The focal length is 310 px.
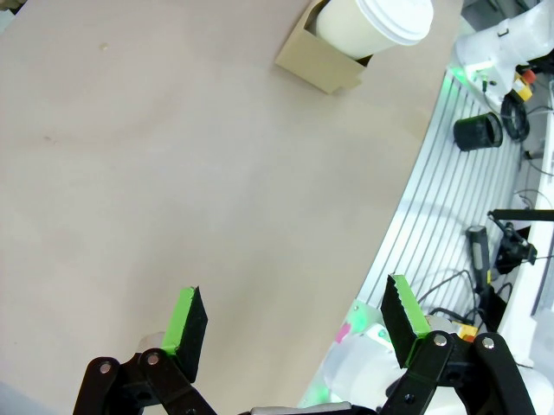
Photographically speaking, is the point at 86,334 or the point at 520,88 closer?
the point at 86,334

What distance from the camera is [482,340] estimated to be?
0.09 m

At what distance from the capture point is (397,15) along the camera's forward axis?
0.721 feet

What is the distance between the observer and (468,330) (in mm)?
626

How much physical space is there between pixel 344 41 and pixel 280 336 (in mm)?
350

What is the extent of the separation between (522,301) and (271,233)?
0.73 metres

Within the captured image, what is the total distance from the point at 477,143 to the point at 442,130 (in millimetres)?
89

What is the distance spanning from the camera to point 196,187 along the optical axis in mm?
345

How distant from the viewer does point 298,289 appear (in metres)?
0.39

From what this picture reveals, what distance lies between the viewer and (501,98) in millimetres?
680

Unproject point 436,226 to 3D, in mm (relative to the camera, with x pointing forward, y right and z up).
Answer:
(641, 358, -33)

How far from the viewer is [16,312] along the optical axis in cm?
27.5

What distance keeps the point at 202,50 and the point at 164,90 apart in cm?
6.9

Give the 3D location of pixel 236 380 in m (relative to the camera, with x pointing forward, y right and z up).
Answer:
(0.361, -0.051, -0.217)

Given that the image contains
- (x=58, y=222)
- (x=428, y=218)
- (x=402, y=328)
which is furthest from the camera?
(x=428, y=218)

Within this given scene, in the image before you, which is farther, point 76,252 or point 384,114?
point 384,114

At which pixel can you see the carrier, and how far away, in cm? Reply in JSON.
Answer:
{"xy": [317, 62], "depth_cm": 33.1}

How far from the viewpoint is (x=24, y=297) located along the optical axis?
280mm
